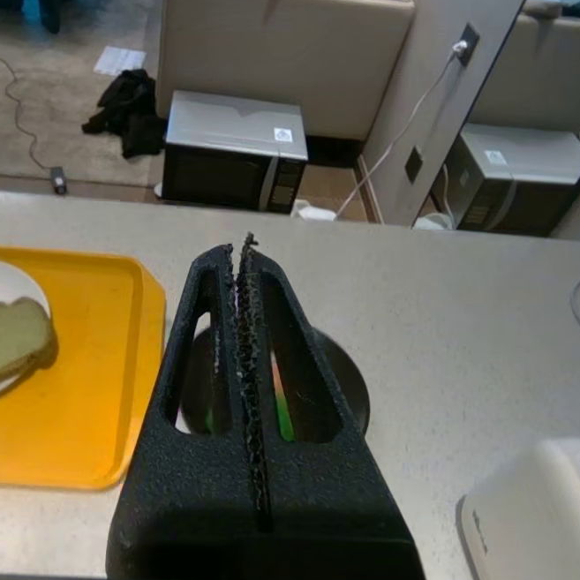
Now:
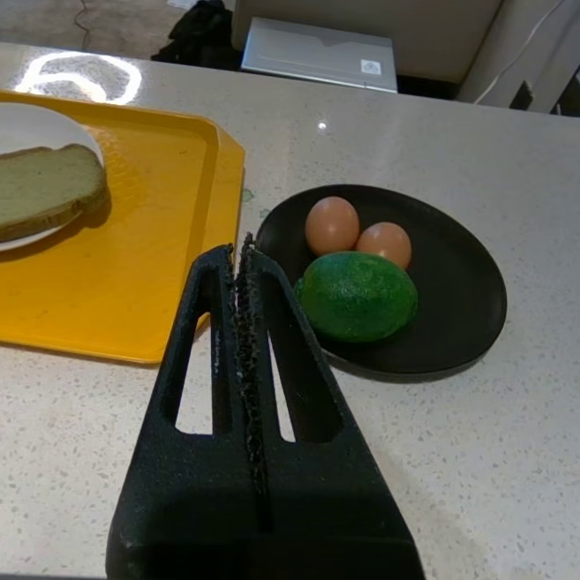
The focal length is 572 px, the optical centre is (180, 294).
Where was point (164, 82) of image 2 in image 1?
[94, 220]
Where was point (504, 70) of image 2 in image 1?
[396, 139]
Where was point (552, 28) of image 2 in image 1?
[432, 102]
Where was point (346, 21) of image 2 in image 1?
[258, 91]
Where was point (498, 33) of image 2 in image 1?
[391, 99]
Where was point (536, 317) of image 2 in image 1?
[394, 416]
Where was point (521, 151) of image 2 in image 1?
[385, 267]
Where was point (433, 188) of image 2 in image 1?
[317, 307]
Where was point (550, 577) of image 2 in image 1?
out of view
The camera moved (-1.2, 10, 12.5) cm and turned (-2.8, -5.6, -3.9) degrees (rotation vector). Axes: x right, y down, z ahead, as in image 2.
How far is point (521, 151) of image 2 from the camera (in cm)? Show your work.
Same point in image 1: (385, 267)
Lens distortion: small
Without the rotation = (385, 267) rotated by (2.8, 5.6, 3.9) degrees = (454, 254)
Parallax in y = 254 − 151 = 103 px
Pixels from centre = 254 − 294 = -40 px
Depth = (focal length × move down − pixels from centre × move ahead) ÷ parallax = (572 × 10 − (-40) × 12.5) ÷ 103 = (5720 − (-500)) ÷ 103 = 6220 ÷ 103 = 60.4 cm
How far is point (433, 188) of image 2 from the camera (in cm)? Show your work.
Same point in image 1: (317, 307)
Lens distortion: small
Without the rotation = (317, 307) rotated by (2.8, 5.6, 3.9) degrees = (377, 291)
Parallax in y = 291 − 188 = 103 px
Pixels from centre = 291 − 294 = -3 px
Depth = (focal length × move down − pixels from centre × move ahead) ÷ parallax = (572 × 10 − (-3) × 12.5) ÷ 103 = (5720 − (-37.5)) ÷ 103 = 5757.5 ÷ 103 = 55.9 cm
